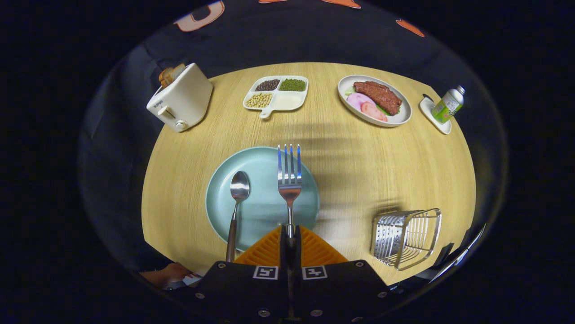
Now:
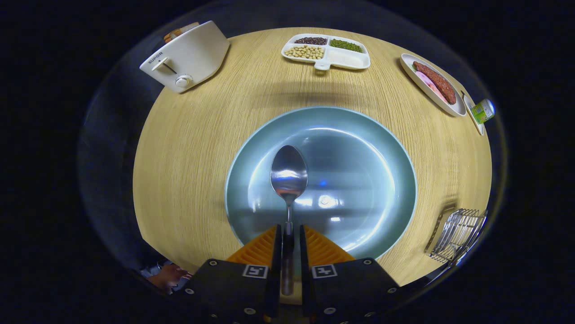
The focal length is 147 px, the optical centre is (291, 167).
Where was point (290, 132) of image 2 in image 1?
[242, 162]
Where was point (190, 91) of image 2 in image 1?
[186, 131]
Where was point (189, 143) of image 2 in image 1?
[187, 170]
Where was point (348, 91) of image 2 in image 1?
[282, 130]
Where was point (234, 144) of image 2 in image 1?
[213, 171]
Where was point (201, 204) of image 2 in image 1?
[193, 208]
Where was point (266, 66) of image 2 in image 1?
[234, 115]
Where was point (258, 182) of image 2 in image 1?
[224, 193]
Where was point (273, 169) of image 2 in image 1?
[231, 185]
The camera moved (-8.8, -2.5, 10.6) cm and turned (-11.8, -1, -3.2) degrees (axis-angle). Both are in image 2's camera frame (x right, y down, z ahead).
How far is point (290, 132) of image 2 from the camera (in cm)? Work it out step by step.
Same point in image 1: (242, 162)
Lens distortion: too large to triangulate
Depth ≈ 15.6 cm
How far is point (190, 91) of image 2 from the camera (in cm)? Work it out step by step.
Same point in image 1: (186, 131)
Lens distortion: too large to triangulate
Depth ≈ 21.8 cm
